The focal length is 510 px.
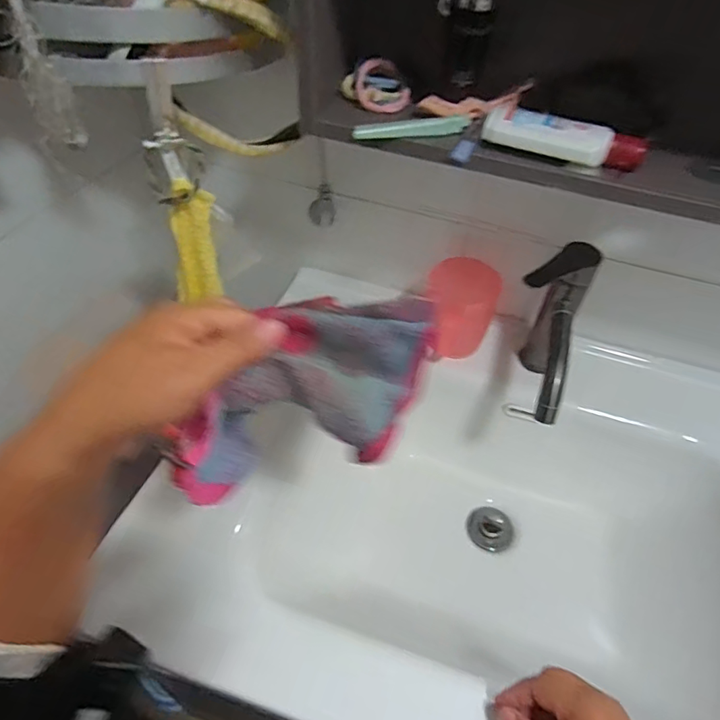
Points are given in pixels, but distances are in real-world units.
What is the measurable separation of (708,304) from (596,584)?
38.6cm

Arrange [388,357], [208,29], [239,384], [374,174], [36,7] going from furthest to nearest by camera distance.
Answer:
[374,174]
[208,29]
[36,7]
[388,357]
[239,384]

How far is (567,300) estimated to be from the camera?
0.560 m

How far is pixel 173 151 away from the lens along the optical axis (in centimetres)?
49.0

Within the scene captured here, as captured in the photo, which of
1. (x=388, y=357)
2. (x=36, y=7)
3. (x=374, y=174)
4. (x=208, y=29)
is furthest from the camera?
(x=374, y=174)

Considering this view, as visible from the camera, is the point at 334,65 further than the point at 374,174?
No

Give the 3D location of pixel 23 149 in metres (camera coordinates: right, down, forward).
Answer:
(-0.342, -0.216, 0.543)

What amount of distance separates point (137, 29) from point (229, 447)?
375 millimetres

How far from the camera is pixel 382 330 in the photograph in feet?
1.063

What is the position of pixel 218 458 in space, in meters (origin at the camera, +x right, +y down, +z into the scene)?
(-0.076, 0.053, 0.282)

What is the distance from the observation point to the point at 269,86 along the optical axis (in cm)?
64.6

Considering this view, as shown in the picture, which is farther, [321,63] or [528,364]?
[528,364]

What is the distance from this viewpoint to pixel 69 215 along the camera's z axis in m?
0.627

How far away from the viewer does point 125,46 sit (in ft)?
1.450

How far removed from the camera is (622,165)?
0.419 m

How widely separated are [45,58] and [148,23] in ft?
0.280

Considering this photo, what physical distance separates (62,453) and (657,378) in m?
0.686

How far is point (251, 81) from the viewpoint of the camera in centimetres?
63.1

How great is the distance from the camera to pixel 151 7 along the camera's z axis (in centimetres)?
43.1

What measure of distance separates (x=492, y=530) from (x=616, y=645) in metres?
0.189

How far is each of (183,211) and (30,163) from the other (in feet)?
0.598

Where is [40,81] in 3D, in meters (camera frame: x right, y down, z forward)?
(-0.252, -0.221, 0.418)

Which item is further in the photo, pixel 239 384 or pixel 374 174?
pixel 374 174
